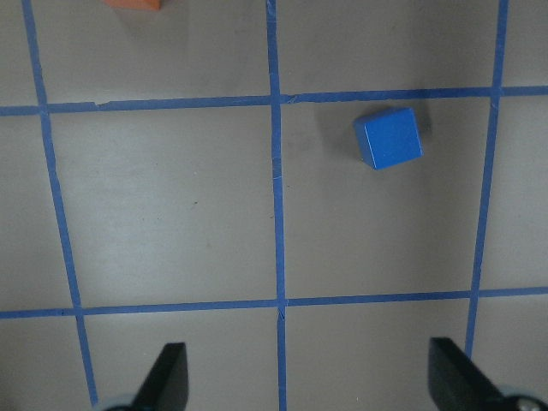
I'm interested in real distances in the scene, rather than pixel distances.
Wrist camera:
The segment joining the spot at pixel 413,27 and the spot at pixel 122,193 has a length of 361 millimeters.
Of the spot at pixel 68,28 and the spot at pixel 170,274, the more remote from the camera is the spot at pixel 170,274.
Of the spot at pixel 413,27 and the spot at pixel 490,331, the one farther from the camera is the spot at pixel 490,331.
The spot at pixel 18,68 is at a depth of 408 millimeters.
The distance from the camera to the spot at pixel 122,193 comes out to 445 millimeters.
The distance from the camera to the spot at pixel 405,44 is 414 millimeters.
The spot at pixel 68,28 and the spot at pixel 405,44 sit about 347 millimeters from each other.
